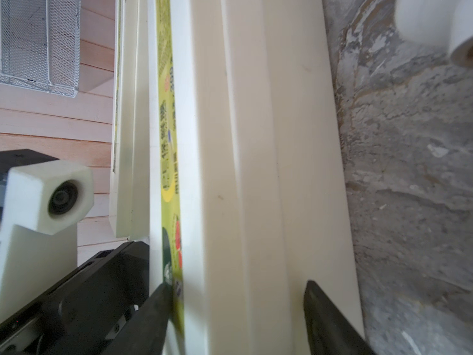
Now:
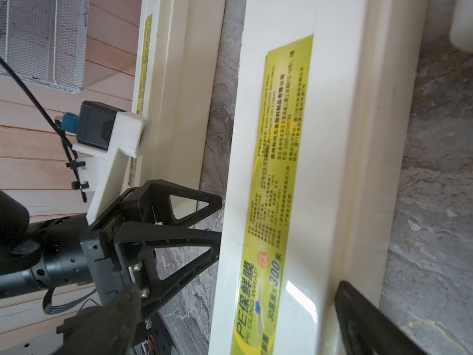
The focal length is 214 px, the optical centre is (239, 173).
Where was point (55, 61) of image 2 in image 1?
[53, 66]
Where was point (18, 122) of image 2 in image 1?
[25, 130]
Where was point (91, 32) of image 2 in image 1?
[88, 37]
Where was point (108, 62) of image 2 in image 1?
[108, 66]
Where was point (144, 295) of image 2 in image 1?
moved
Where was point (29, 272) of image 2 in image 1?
moved
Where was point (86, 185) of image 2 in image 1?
moved
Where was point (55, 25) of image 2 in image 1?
[51, 32]
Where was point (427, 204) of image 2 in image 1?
[454, 114]
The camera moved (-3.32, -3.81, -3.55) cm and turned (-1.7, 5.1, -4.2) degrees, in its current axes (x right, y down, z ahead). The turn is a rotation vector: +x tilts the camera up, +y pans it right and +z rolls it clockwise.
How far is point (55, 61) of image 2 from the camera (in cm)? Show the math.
Same point in image 1: (53, 66)
Lens distortion: small, but non-square pixels can throw off triangulation
Estimated depth ≈ 46.4 cm
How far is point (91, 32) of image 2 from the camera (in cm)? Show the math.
Same point in image 1: (88, 37)
Lens distortion: small, but non-square pixels can throw off triangulation
Estimated depth ≈ 53.1 cm
